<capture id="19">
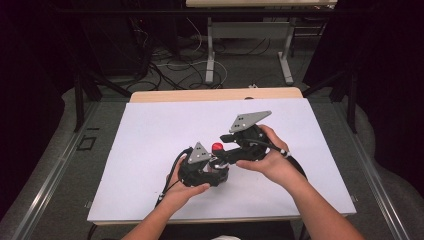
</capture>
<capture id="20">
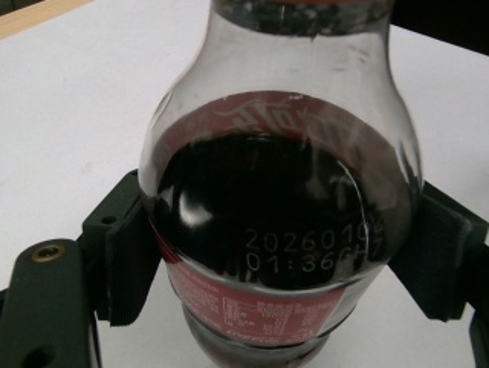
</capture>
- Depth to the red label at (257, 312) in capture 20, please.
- I'd say 7.4cm.
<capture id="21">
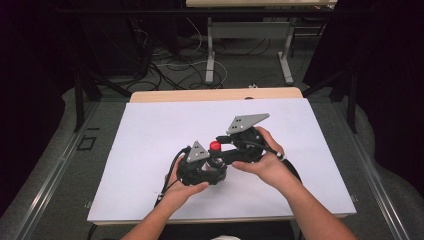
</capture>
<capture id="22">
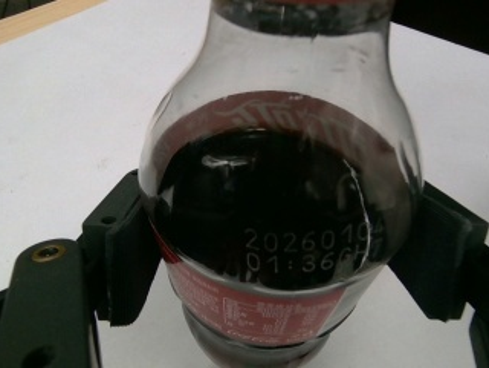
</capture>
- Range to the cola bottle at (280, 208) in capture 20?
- That's 6.5cm.
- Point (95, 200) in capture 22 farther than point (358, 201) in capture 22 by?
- Roughly 17.3cm farther from the camera.
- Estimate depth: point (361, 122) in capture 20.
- It's about 6.6cm away.
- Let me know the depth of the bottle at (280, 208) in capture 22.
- 6.3cm.
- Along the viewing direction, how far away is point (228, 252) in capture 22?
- Roughly 6.6cm from the viewpoint.
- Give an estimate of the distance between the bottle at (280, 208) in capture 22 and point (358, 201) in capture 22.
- It comes to 1.6cm.
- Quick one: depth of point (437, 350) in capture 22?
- Looks like 18.7cm.
